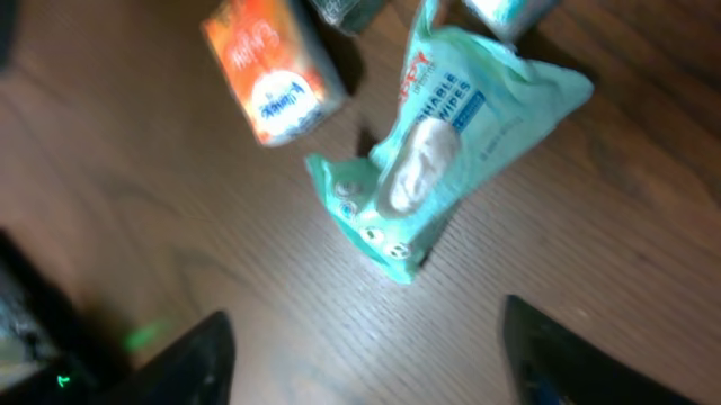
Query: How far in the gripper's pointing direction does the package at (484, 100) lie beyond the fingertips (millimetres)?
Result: around 70 millimetres
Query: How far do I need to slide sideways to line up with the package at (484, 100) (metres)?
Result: right by 0.05 metres
